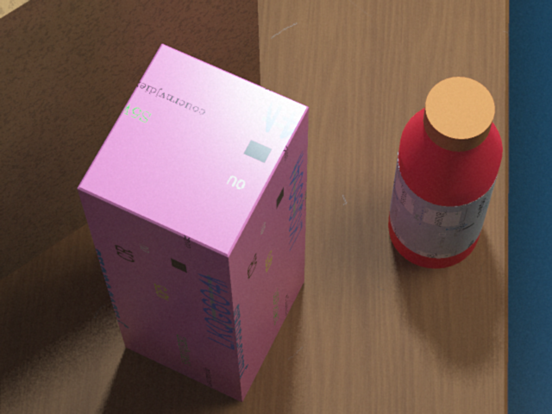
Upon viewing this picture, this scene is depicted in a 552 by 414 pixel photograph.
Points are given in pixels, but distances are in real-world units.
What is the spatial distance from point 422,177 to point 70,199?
0.586 feet

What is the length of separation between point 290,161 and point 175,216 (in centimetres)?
5.7

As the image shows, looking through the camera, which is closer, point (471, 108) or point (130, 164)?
point (130, 164)

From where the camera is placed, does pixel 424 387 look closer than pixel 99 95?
No

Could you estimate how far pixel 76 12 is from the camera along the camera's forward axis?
25.48 inches

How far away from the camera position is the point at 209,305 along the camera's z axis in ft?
2.187

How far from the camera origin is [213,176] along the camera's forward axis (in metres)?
0.613

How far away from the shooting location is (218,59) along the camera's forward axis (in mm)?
764

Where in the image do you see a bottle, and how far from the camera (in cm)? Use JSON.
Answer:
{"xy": [445, 175], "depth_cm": 71.4}

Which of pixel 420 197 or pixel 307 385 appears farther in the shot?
pixel 307 385

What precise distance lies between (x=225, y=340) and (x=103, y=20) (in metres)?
0.149

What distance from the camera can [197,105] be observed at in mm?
625

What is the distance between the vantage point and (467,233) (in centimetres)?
77.2

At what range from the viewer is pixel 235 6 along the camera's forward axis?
2.401 feet

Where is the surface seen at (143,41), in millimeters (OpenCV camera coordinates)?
(-58, -73, 703)

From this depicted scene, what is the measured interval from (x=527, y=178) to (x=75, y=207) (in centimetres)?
88.5

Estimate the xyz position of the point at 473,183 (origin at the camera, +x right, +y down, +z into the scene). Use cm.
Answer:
(8.9, -1.1, 71.9)

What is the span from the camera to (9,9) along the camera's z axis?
61.6 centimetres
